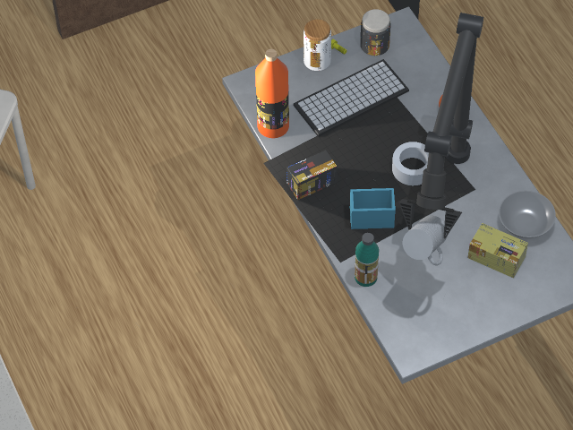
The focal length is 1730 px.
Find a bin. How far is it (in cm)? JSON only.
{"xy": [372, 208], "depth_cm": 461.9}
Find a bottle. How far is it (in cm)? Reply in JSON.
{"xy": [272, 96], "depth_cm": 460.8}
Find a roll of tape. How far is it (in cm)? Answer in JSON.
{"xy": [406, 153], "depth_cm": 469.6}
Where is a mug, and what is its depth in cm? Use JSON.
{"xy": [425, 239], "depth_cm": 421.1}
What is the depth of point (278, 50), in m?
5.95
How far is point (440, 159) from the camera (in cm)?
418.2
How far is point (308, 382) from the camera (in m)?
5.21
